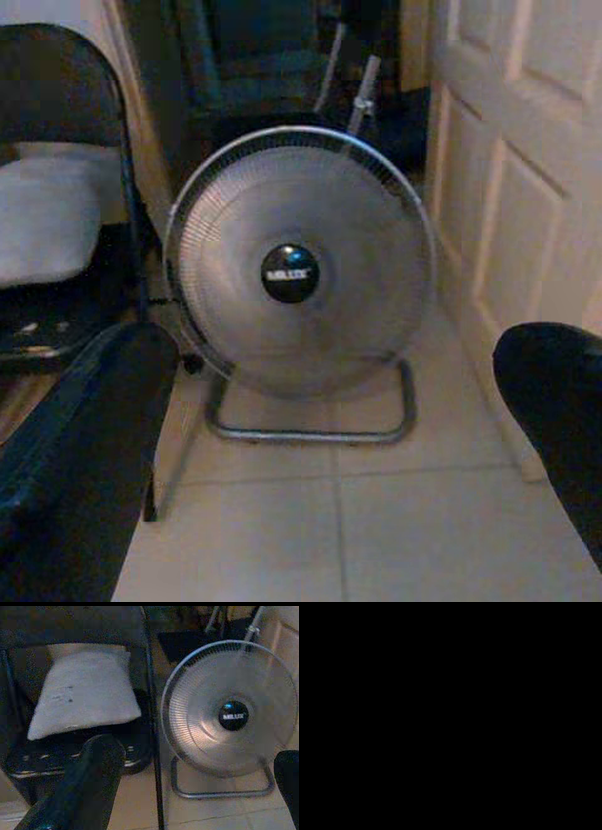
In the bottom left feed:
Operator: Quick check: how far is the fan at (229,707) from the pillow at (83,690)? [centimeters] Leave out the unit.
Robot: 40.7
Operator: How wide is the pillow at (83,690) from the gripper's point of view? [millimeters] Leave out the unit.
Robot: 240
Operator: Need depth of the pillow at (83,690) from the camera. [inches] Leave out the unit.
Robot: 25.0
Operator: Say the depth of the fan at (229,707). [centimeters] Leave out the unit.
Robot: 72.4
